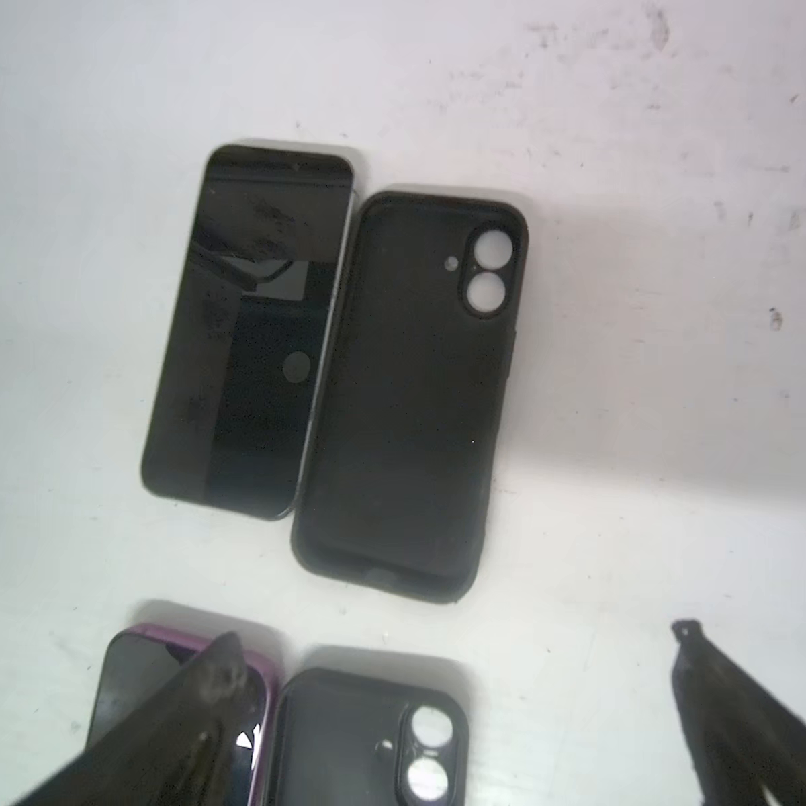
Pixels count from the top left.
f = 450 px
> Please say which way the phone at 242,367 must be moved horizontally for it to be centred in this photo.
right
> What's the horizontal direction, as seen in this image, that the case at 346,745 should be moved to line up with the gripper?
right
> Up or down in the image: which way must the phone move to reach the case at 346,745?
down
